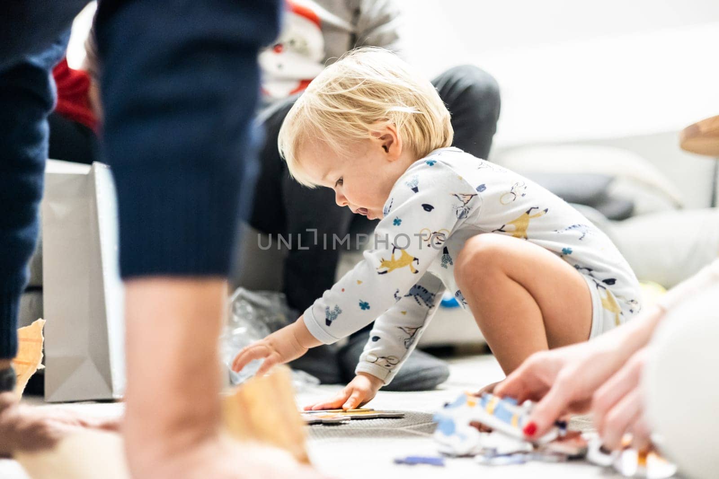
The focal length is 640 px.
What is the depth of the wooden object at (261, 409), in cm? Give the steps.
Opposite edges: (284, 366), (285, 451)
Physical size ≈ 5.6 cm
Size in pixels = √((285 - 284)² + (451 - 366)²) = 85 px
Depth = focal length · physical size / size in pixels = 640 · 5.6 / 85 = 42.2 cm
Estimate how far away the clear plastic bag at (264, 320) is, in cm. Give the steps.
Opposite edges: (240, 287), (239, 384)
Physical size ≈ 20.3 cm
Size in pixels = √((240 - 239)² + (384 - 287)²) = 97 px
Depth = focal length · physical size / size in pixels = 640 · 20.3 / 97 = 133.9 cm
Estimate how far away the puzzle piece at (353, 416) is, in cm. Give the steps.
Opposite edges: (303, 418), (404, 413)
Physical size ≈ 12.3 cm
Size in pixels = √((404 - 303)² + (418 - 413)²) = 101 px
Depth = focal length · physical size / size in pixels = 640 · 12.3 / 101 = 77.9 cm
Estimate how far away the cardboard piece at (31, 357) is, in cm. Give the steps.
Opposite edges: (24, 326), (21, 396)
Physical size ≈ 9.7 cm
Size in pixels = √((24 - 21)² + (396 - 326)²) = 70 px
Depth = focal length · physical size / size in pixels = 640 · 9.7 / 70 = 88.7 cm
